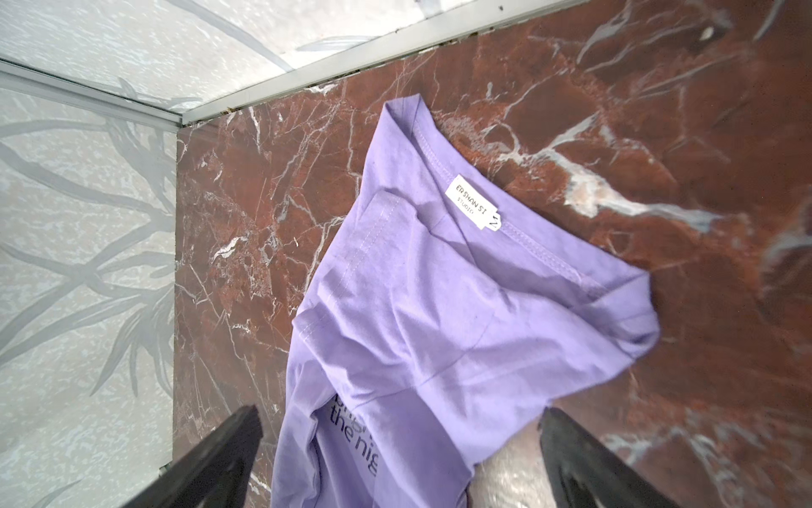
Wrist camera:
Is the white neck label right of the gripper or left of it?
Right
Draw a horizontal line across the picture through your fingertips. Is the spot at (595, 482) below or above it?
Below
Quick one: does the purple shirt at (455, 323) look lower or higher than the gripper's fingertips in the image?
Higher
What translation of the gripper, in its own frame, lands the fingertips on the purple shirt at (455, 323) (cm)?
4.7 centimeters right; 5.1 centimeters down; 10.8 centimeters forward
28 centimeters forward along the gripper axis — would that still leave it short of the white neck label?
Nope
